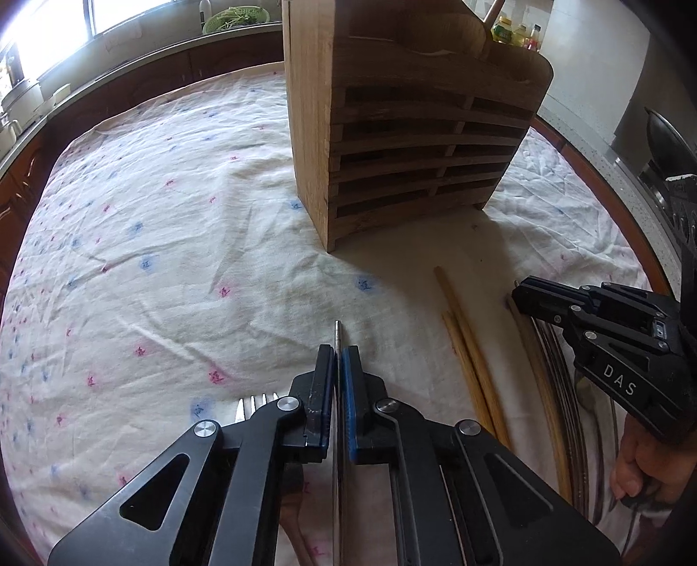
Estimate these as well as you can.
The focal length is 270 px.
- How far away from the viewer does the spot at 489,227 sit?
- 17.8 cm
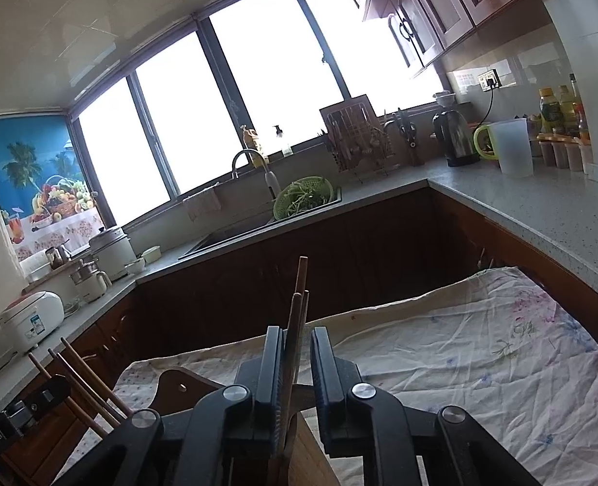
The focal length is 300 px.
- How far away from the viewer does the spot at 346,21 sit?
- 148.9 cm
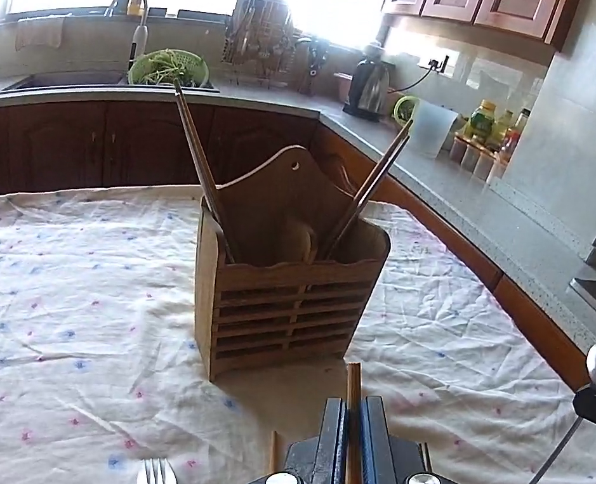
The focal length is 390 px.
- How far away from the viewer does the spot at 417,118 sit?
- 108.9 cm
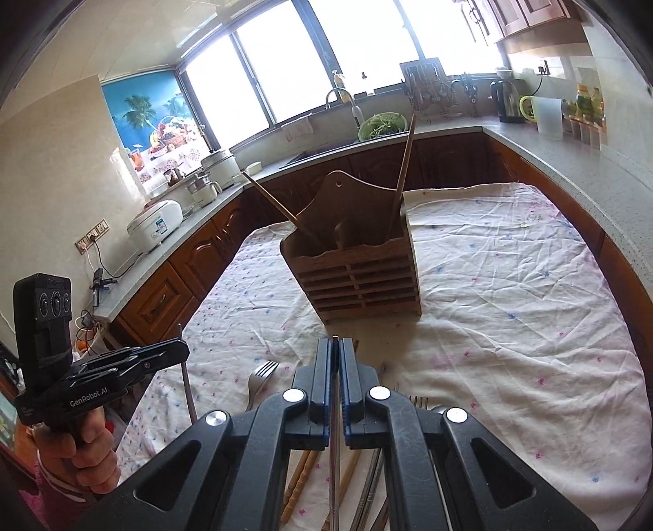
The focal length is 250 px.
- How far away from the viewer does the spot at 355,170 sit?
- 122.5 cm
